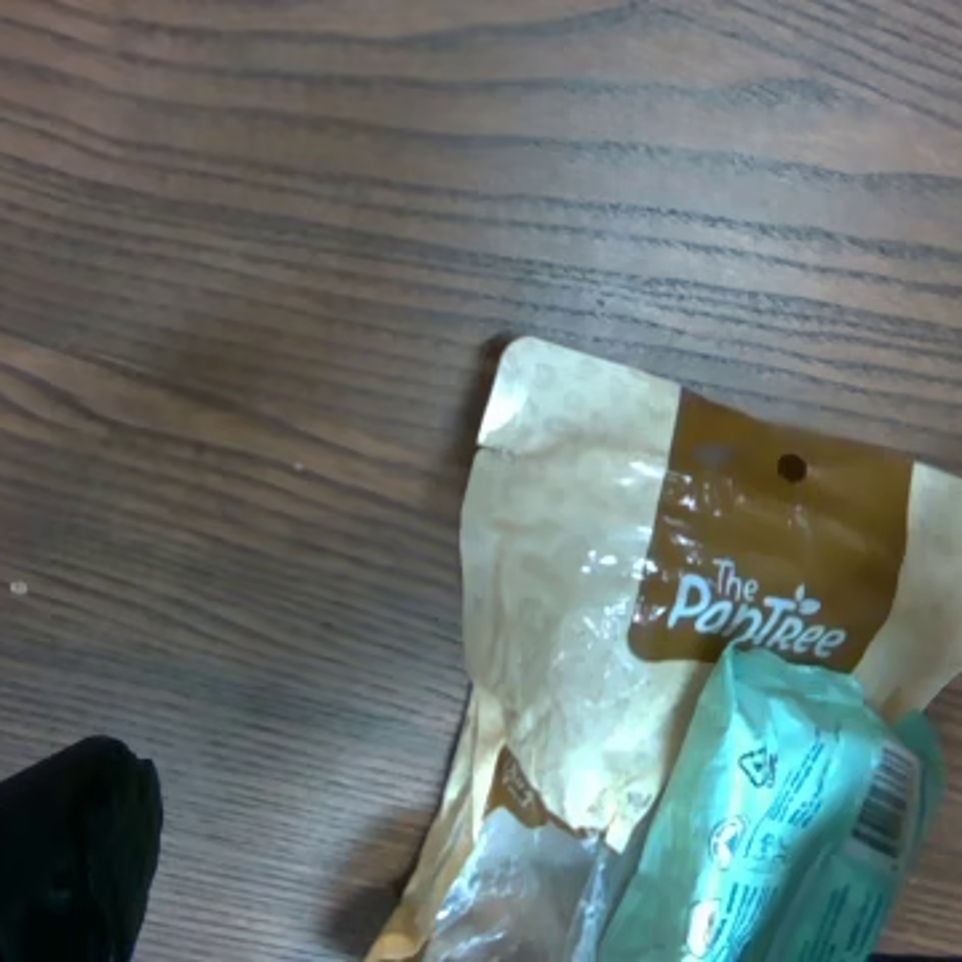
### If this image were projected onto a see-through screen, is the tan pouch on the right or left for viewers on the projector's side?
right

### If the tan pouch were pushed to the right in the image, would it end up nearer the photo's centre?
no

